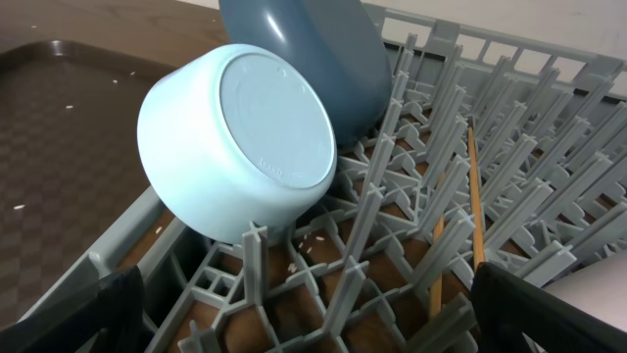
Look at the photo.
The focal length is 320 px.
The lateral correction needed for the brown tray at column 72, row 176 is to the left.
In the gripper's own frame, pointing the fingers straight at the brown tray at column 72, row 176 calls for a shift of 21.3 centimetres to the left and 4.7 centimetres down.
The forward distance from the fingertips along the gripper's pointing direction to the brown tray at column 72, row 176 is 18.2 centimetres.
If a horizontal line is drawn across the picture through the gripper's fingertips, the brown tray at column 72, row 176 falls above it.
